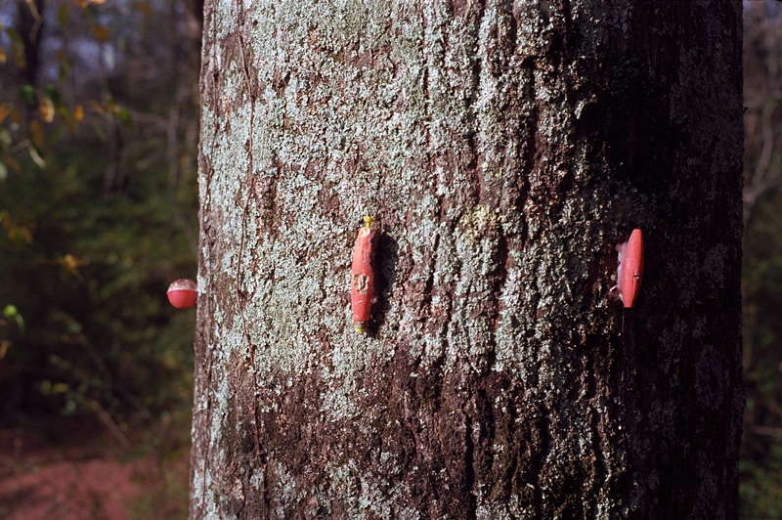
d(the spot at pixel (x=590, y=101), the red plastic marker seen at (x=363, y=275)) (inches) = 8.3
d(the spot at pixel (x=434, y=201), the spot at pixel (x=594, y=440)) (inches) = 8.4
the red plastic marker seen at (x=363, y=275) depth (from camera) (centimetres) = 50.6
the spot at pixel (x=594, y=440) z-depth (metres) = 0.510
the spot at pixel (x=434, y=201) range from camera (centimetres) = 50.5
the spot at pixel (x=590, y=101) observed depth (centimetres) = 50.2
